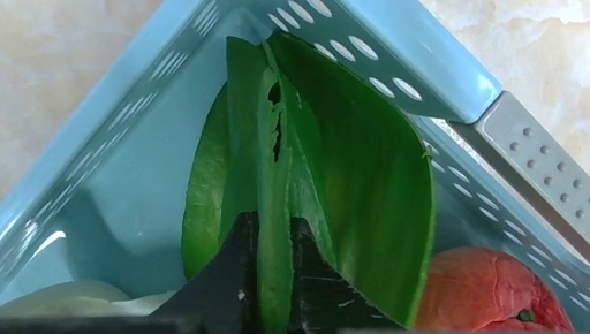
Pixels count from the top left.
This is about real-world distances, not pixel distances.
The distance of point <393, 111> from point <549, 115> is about 10.0 cm.
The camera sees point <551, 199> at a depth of 11.8 cm.
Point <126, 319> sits 3.4 cm from the camera.
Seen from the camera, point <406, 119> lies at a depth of 13.9 cm.
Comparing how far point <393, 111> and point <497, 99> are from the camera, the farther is point <393, 111>.
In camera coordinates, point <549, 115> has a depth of 20.6 cm.
